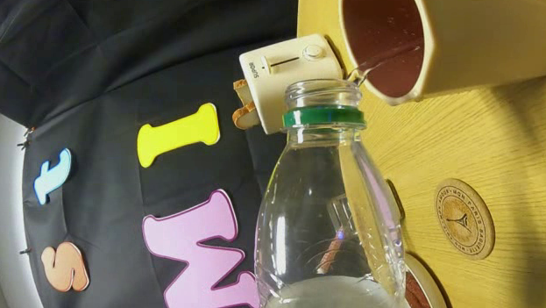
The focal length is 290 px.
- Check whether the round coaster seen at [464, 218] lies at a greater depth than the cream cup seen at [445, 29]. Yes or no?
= Yes.
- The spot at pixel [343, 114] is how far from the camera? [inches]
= 4.1
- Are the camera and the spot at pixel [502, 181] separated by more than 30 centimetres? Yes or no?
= No.
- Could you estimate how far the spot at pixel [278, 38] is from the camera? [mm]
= 1017
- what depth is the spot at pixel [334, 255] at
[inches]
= 3.6
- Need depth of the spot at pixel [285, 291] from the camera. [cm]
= 9.5
